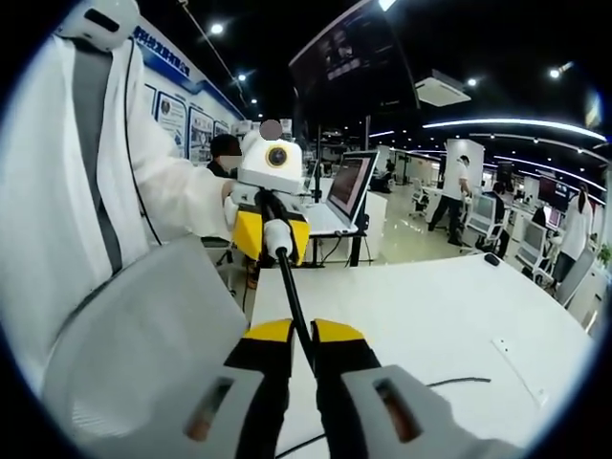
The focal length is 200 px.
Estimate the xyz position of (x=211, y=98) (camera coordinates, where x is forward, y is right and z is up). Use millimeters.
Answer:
(2401, -1476, 2074)

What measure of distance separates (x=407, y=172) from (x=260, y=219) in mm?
5965

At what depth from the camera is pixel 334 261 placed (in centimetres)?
215.6

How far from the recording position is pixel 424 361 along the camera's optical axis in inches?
11.38

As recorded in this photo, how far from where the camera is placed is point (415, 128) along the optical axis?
4576 mm

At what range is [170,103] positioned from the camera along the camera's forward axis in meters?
1.459

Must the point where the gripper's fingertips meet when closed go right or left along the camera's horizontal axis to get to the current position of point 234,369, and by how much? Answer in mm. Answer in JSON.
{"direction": "left", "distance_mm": 30}

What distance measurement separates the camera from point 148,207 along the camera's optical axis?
271 millimetres

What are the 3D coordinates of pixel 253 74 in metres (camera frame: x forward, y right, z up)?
(2.702, -0.928, 2.785)

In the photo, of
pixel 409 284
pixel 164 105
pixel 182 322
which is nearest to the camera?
pixel 182 322

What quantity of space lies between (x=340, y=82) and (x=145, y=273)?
70.4 cm

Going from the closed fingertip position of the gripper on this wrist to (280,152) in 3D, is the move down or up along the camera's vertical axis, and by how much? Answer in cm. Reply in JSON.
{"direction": "up", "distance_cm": 15.5}

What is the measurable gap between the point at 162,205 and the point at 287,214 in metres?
0.236

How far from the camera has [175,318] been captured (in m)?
0.233

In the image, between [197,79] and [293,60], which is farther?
[197,79]

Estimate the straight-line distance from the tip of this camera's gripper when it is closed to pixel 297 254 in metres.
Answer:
0.052

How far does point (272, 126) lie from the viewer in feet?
0.719

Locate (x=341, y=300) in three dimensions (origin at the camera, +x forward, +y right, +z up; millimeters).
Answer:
(501, 94, -185)

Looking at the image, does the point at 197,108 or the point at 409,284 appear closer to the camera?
the point at 409,284

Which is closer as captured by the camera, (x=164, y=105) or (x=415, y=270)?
(x=415, y=270)

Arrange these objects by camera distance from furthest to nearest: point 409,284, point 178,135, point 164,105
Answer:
point 178,135
point 164,105
point 409,284

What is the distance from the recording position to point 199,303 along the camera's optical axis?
294 mm

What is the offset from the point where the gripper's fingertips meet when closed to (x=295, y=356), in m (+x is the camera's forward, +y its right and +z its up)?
(0.204, -0.023, -0.178)

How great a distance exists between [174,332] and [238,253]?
1850 millimetres

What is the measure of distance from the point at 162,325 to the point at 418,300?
593 mm

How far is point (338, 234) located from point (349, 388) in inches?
20.56

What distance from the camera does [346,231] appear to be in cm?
57.7
